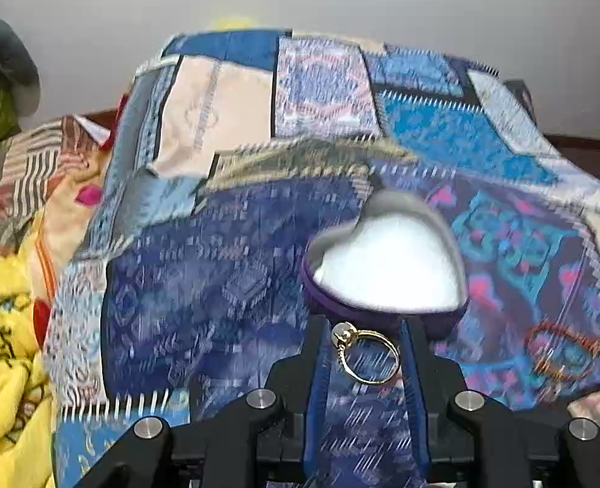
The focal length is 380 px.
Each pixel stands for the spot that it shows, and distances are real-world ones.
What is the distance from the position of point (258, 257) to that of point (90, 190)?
1.192 ft

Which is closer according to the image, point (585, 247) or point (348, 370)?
point (348, 370)

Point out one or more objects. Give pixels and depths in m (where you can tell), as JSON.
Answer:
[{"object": "bed", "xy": [220, 269], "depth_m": 0.246}, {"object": "gold ring", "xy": [368, 354]}, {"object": "heart-shaped tin", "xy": [388, 269], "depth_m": 0.227}]

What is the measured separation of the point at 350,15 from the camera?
121.5cm

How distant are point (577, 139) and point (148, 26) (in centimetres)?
223.1

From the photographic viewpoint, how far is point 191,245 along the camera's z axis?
0.843 feet

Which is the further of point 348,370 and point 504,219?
point 504,219

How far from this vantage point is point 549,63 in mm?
1345

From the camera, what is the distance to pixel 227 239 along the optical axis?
0.262 metres

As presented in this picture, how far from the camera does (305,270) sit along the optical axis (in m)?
0.214

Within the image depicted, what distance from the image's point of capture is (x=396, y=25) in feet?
4.086

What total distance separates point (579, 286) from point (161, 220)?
0.341m

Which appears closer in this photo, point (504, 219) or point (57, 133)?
point (504, 219)

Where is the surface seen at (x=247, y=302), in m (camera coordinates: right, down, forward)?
(-0.032, 0.035, 0.224)

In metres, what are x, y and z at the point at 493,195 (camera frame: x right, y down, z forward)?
(0.176, -0.045, 0.309)

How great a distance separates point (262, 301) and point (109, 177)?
0.335 metres

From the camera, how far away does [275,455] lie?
0.068 m

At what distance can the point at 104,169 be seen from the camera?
54.0 centimetres
